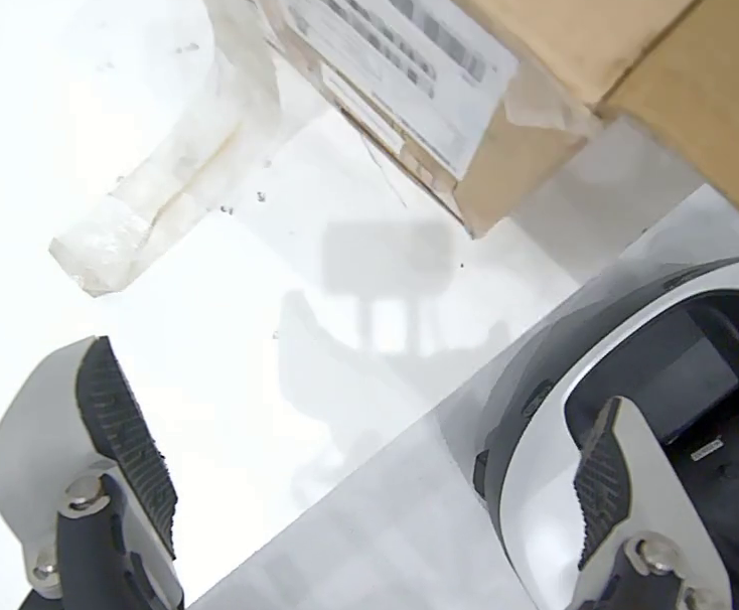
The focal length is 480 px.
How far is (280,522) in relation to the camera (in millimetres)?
266

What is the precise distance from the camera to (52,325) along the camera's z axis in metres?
0.277

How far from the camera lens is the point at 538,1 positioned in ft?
0.358

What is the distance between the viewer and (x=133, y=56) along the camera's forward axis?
0.278 m

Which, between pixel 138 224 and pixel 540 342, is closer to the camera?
pixel 138 224

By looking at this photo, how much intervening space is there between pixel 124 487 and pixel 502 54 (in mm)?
123

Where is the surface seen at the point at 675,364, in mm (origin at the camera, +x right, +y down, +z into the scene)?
(386, 75, 618)

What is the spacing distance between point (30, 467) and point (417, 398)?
204 millimetres

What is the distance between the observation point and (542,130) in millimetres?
131

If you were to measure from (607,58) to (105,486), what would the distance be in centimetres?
13.2

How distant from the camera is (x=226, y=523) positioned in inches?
10.52

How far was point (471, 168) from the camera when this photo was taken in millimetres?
191

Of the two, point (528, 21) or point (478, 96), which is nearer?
point (528, 21)

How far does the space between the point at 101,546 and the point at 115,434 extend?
31 millimetres

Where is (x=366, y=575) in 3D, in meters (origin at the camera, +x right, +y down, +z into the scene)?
(-0.003, 0.528, 0.888)

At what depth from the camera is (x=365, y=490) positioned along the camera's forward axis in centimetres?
88.8

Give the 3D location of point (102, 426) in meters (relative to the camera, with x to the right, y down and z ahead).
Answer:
(-0.056, 0.025, 0.095)

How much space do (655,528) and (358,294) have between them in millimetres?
196

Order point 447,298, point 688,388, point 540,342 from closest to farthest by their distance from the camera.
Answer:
1. point 447,298
2. point 688,388
3. point 540,342

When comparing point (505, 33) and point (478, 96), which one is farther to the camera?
point (478, 96)

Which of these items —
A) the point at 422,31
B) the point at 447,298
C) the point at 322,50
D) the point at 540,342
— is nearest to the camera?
the point at 422,31

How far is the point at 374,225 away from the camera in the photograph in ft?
0.882

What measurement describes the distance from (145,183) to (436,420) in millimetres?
709
